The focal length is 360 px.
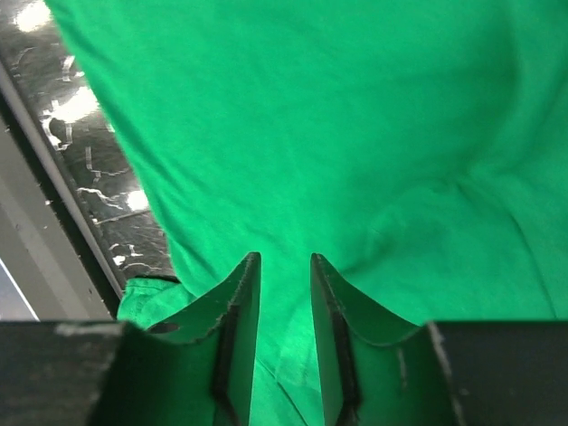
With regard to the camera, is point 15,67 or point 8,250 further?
point 8,250

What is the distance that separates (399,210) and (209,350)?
138 millimetres

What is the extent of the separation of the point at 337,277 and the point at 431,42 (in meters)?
0.10

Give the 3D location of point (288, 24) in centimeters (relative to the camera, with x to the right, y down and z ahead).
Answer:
(0.2, -8.6, 16.1)

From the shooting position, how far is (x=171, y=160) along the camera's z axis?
0.22 m

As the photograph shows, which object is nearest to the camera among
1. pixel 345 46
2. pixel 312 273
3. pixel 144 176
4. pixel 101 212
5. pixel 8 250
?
pixel 312 273

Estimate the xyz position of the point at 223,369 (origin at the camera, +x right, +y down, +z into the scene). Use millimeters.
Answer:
(-11, 29, 65)

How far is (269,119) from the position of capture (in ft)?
0.60

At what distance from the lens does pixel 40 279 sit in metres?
0.34

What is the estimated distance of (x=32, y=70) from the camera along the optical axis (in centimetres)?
24.4

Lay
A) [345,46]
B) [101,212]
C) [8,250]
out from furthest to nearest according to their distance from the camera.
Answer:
[8,250]
[101,212]
[345,46]

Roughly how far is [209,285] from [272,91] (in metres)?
0.14

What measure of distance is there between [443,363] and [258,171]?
0.17m

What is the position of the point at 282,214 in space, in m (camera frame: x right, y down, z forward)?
(-0.001, 0.001, 0.202)

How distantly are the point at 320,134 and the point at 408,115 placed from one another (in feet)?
0.14

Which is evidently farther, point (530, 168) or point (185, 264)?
point (185, 264)

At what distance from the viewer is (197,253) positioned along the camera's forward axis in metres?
0.24

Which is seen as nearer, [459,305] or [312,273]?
[312,273]

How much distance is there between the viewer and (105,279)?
30.8 centimetres

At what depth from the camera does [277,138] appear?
0.18 meters

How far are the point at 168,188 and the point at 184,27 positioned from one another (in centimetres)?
9.5

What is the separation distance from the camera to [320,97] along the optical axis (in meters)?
0.17

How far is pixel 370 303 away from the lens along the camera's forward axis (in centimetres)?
9.1
